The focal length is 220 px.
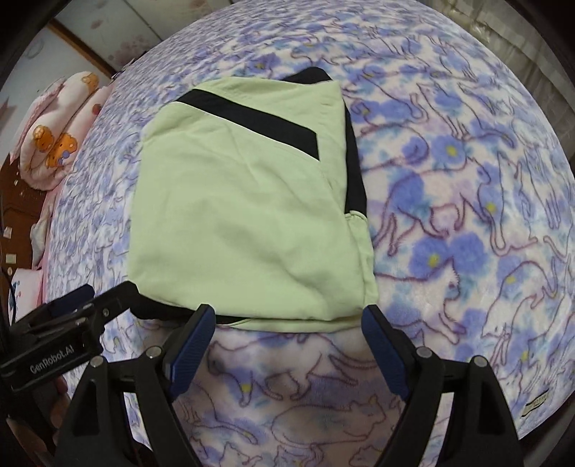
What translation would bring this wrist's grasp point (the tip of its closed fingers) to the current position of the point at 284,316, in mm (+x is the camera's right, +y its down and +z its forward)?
(-4, 21, 46)

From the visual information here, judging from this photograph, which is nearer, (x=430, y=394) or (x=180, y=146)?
(x=430, y=394)

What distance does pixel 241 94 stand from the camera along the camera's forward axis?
0.225 meters

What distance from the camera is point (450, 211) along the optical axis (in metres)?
0.168

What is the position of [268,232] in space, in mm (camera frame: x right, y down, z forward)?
(-16, -11, 183)

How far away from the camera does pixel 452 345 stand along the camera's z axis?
5.72 inches

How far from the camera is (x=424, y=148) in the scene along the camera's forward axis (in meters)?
0.184

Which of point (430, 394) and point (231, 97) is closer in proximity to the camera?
point (430, 394)

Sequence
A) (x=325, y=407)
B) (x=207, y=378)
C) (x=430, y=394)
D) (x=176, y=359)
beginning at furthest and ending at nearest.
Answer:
(x=207, y=378)
(x=325, y=407)
(x=176, y=359)
(x=430, y=394)

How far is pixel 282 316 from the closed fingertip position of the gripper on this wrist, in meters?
0.051

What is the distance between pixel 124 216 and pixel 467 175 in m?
0.494

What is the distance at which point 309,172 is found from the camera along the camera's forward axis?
180 mm

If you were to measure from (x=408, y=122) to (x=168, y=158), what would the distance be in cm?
28.9

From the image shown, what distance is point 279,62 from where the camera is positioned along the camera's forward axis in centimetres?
27.0

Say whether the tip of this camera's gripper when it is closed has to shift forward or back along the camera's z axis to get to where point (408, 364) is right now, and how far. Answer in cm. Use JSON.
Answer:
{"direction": "back", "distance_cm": 6.8}

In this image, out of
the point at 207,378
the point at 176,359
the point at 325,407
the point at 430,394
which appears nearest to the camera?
the point at 430,394

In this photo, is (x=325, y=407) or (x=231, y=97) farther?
(x=231, y=97)

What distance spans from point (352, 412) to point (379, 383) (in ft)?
0.127

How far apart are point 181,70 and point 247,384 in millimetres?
695

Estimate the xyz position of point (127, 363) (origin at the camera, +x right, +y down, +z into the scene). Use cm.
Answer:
(-6.3, 4.6, 6.0)

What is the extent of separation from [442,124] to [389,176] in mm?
108

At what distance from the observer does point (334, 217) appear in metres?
0.170

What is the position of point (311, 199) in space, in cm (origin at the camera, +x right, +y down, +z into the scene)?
(1.9, -3.8, 17.7)

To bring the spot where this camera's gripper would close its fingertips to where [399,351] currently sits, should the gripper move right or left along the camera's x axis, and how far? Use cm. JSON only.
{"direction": "right", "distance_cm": 4.0}

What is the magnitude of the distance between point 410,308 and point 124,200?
0.456 m

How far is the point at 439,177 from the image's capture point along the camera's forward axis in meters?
0.175

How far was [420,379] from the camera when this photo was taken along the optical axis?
0.170 ft
